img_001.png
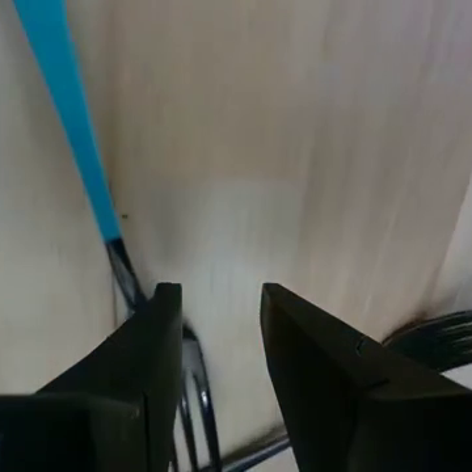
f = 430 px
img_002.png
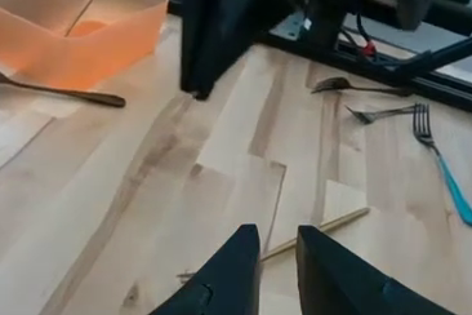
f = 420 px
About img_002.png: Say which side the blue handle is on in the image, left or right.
right
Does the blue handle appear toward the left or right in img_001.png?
left
